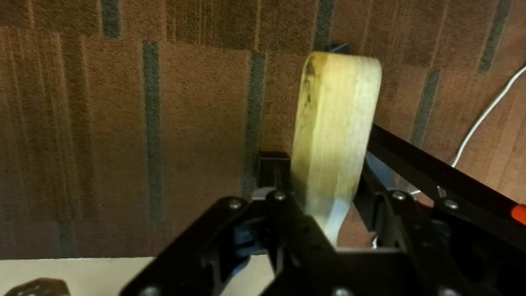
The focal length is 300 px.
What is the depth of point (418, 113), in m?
1.075
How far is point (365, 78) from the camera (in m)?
0.129
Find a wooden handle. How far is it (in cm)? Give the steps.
Location: (340, 76)
Edges: (293, 140), (365, 153)
Size in pixels = sqrt((365 - 293)^2 + (153 - 140)^2) = 73 px
Physical size: about 3.4 cm
Depth = focal length * physical size / size in pixels = 300 * 3.4 / 73 = 14.0 cm
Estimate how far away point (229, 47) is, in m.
0.916
